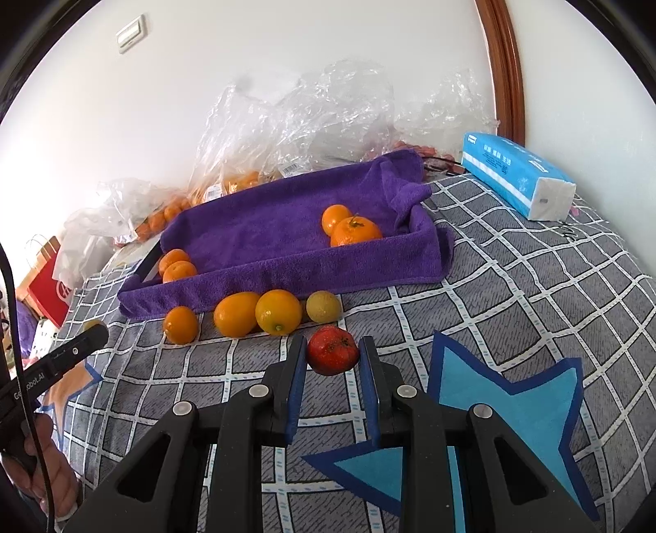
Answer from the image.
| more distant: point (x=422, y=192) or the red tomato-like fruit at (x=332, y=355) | Point (x=422, y=192) |
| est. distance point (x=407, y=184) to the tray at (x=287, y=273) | 14.8cm |
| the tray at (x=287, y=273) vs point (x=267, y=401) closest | Point (x=267, y=401) |
